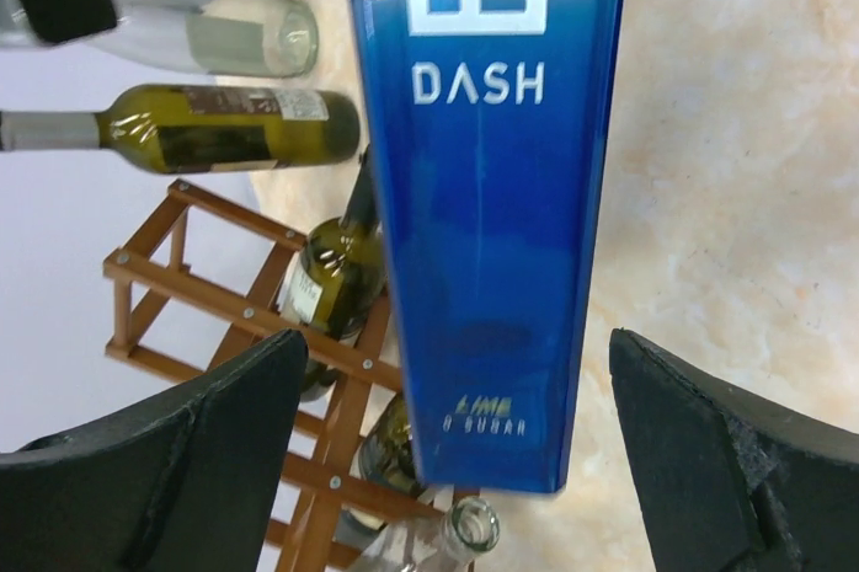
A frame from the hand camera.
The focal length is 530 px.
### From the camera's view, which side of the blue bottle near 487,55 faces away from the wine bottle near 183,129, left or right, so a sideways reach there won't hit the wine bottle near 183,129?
Right

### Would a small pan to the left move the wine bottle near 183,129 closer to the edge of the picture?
No

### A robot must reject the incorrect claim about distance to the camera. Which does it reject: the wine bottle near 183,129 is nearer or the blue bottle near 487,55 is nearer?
The wine bottle is nearer

